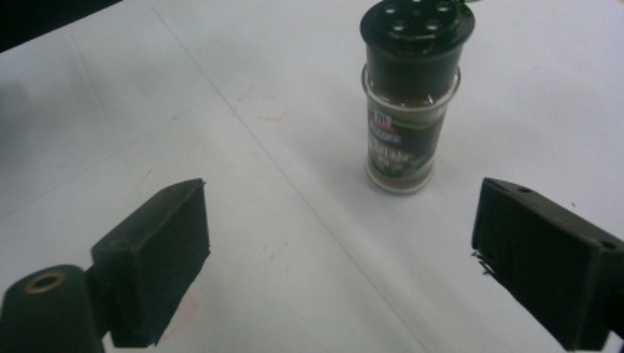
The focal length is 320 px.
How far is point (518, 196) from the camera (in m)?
0.080
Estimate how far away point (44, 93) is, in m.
0.311
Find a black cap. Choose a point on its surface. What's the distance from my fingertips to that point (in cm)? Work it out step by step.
Where the fingertips would meet: pixel (336, 200), depth: about 11.2 cm
Black cap: pixel (417, 31), depth: about 11.6 cm
Forward = object depth - fingertip depth = 11.6 - 11.2 = 0.4 cm
Right of the fingertips: about 3.0 cm
Down from the fingertips: about -6.2 cm
Straight-line distance = sqrt(forward^2 + right^2 + down^2) = sqrt(0.4^2 + 3.0^2 + (-6.2)^2) = 6.9 cm
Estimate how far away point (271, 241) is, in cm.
19.2
